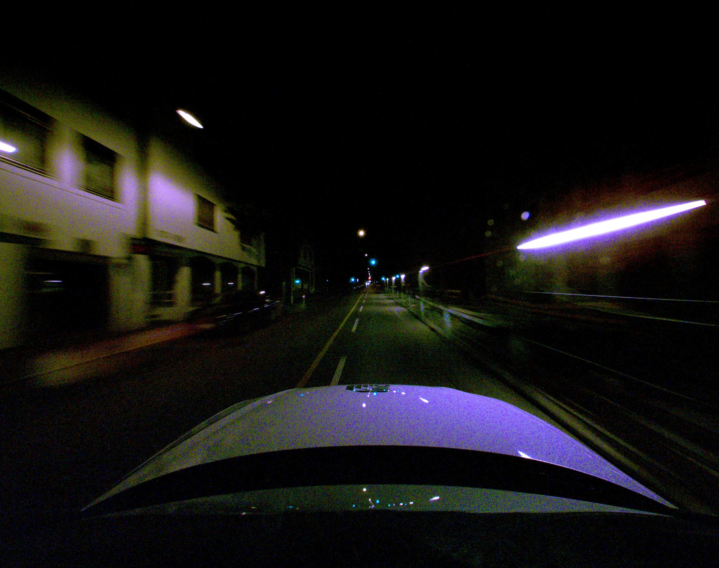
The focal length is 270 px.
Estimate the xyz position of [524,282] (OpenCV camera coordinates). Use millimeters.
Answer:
(12609, -4, 21141)

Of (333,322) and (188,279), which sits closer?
(333,322)

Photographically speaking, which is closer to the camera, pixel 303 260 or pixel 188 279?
pixel 188 279

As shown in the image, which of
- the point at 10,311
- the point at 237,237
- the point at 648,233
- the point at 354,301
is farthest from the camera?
the point at 354,301

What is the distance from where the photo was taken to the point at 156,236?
32.2 feet

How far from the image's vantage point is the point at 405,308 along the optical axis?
1594cm

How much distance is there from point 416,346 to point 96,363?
23.0ft

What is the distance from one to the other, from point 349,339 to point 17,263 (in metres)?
8.04

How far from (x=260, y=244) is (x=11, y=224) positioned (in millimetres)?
13118

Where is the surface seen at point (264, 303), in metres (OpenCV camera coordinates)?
(-4.02, 0.83, 10.77)

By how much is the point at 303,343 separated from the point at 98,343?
545cm

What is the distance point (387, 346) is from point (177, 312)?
10.2m

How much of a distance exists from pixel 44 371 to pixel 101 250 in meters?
4.60

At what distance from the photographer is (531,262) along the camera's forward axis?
20131 millimetres

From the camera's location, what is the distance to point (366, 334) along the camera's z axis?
8.18m

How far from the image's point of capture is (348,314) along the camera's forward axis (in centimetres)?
1333

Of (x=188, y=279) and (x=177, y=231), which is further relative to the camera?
(x=188, y=279)

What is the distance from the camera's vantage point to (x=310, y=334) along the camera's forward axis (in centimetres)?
822

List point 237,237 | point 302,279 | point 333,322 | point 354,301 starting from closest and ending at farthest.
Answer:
point 333,322, point 237,237, point 354,301, point 302,279

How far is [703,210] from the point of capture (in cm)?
970

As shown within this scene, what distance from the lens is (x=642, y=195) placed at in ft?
38.9

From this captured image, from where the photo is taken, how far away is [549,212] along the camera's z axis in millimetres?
17774

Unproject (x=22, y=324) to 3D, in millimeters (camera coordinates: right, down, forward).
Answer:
(-8084, 971, 6348)
